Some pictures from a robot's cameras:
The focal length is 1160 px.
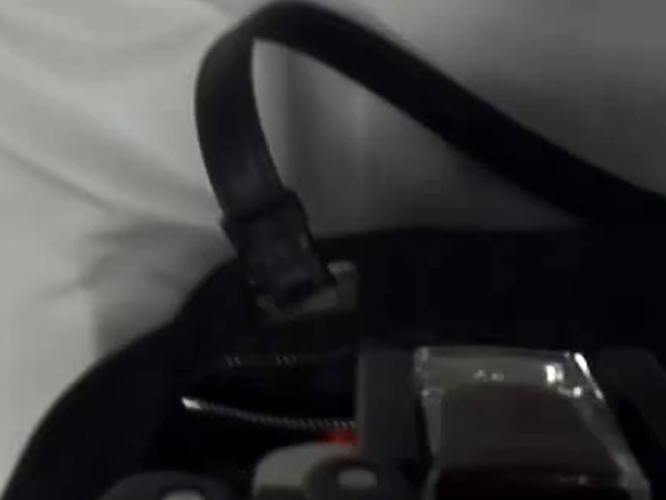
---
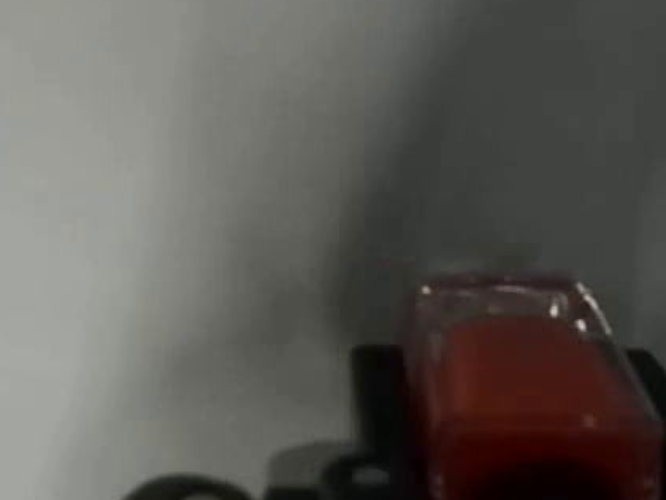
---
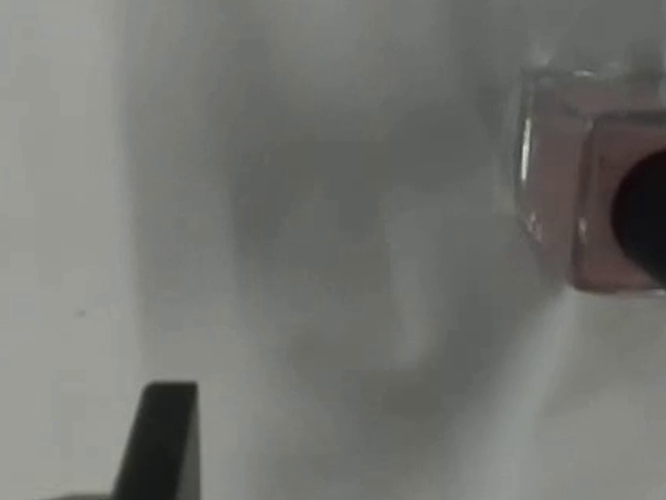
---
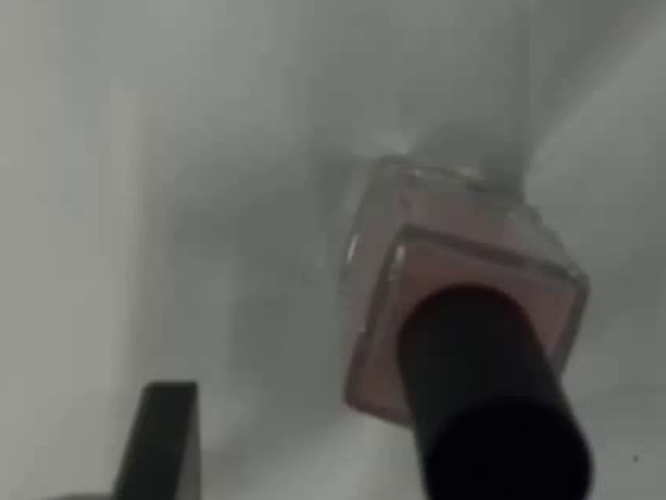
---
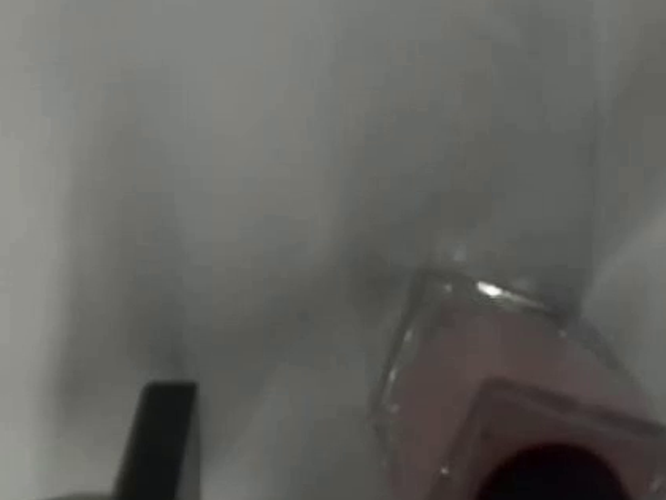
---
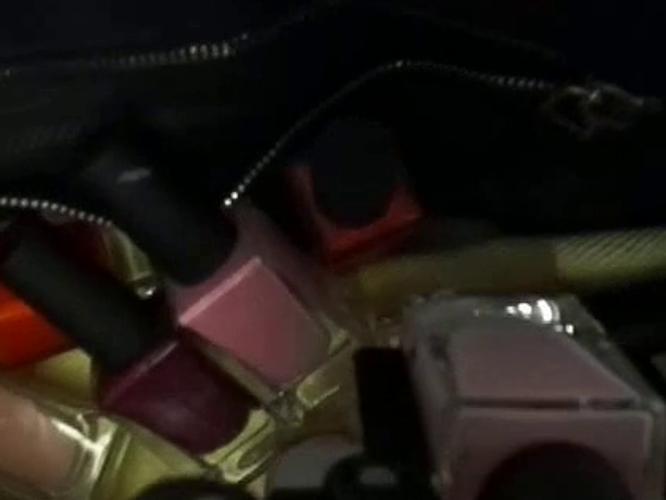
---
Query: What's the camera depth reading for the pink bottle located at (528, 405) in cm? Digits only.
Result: 14.4
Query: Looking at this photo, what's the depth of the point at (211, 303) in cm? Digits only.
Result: 24.5
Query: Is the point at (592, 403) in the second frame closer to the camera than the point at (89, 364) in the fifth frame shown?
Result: yes
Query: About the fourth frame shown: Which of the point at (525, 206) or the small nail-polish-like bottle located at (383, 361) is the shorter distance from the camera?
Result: small nail-polish-like bottle located at (383, 361)
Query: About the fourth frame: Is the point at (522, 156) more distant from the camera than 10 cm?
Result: yes
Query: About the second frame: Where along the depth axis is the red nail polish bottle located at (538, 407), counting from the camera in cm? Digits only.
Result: 13.8
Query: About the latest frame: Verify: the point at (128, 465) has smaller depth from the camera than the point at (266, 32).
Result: no
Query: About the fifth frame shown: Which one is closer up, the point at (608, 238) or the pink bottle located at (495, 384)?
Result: pink bottle located at (495, 384)
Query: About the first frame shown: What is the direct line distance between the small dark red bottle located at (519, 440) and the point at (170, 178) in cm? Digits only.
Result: 22.6
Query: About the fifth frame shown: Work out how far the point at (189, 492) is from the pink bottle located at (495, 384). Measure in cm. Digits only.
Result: 3.9
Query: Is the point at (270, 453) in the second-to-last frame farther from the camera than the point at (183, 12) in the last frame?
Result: no
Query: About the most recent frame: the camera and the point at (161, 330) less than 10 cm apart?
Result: no
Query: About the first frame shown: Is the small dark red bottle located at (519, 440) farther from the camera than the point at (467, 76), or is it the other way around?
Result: point at (467, 76)
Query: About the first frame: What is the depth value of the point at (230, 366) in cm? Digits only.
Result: 29.5
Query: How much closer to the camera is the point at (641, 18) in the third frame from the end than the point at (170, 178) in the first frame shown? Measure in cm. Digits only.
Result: 16.2
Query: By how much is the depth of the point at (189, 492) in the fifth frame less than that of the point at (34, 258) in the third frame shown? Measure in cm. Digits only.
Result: 6.8
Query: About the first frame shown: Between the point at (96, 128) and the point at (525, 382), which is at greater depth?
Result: point at (96, 128)
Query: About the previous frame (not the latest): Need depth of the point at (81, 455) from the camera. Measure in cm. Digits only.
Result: 17.9
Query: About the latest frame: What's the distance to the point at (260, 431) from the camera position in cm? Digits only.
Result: 26.4
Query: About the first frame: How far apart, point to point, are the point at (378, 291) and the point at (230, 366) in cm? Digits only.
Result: 4.4
